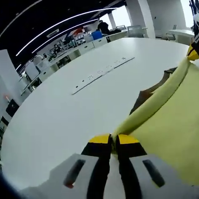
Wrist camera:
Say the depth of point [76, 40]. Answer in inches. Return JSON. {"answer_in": 180.6}
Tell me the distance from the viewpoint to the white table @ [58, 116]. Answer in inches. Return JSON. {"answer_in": 9.5}
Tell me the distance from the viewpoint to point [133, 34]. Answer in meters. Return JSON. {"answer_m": 1.930}
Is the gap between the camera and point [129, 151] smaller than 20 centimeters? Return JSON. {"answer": true}
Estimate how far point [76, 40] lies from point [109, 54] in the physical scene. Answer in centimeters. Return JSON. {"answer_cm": 566.4}
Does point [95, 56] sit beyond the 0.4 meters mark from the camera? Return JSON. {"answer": true}
